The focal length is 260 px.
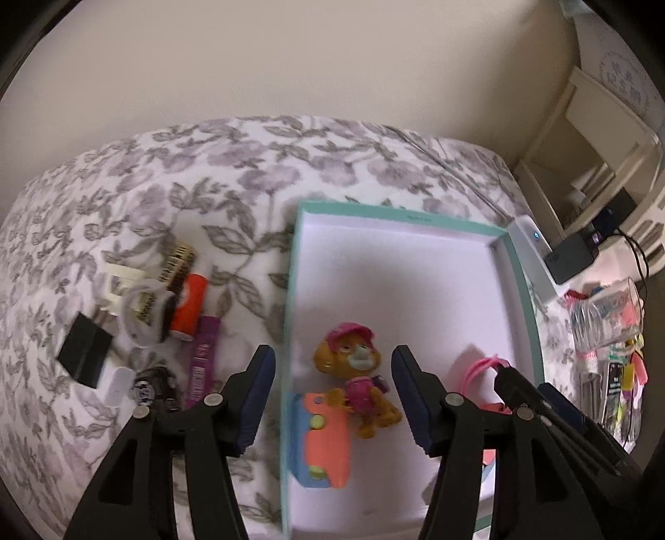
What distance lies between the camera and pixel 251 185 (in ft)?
0.842

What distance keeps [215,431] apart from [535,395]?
0.478 feet

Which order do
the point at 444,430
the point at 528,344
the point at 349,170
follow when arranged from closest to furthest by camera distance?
the point at 444,430 → the point at 528,344 → the point at 349,170

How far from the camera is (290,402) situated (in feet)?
0.502

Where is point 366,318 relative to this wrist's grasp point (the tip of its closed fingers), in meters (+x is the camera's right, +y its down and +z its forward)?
(0.029, -0.008, 0.073)

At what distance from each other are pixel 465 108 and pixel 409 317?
0.388m

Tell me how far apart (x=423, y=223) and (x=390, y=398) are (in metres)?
0.164

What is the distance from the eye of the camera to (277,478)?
14.5cm

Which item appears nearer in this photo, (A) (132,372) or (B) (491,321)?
(A) (132,372)

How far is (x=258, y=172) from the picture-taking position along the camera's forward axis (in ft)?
0.876

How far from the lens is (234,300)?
20.2cm

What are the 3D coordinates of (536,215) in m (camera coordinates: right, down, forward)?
(0.386, -0.133, 0.354)

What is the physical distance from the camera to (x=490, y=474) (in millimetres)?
148

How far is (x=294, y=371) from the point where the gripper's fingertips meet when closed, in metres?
0.063

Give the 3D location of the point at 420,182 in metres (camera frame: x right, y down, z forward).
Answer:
(0.111, -0.128, 0.286)

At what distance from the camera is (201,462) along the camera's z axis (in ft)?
0.159

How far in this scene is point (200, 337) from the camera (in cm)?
17.5

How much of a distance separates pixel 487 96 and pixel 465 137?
0.319 ft

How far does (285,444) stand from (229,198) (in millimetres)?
235

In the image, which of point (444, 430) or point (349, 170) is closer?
point (444, 430)

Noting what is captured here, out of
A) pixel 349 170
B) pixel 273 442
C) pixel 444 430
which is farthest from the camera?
pixel 349 170

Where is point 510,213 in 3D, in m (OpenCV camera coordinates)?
(0.260, -0.105, 0.294)

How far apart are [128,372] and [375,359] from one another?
205 mm

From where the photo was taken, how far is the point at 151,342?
0.167 metres

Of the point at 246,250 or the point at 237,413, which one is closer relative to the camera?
the point at 237,413

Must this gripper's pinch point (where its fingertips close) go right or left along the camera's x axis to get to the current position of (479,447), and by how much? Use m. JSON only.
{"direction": "right", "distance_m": 0.041}

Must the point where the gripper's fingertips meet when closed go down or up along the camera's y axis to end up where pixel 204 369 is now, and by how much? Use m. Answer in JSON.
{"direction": "down", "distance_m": 0.027}
